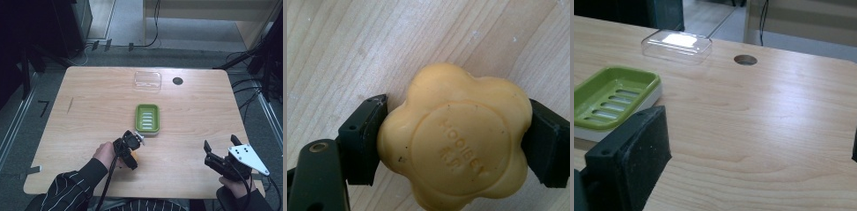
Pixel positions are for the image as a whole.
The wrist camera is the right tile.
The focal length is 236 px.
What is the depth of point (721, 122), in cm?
33.4
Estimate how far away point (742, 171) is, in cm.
27.1
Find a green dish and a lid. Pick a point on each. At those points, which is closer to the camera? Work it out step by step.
Green dish: at (603, 102), depth ≈ 32.8 cm
Lid: at (677, 45), depth ≈ 45.6 cm
Comparison: 32.8 < 45.6
Closer: green dish
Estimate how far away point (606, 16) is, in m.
1.333
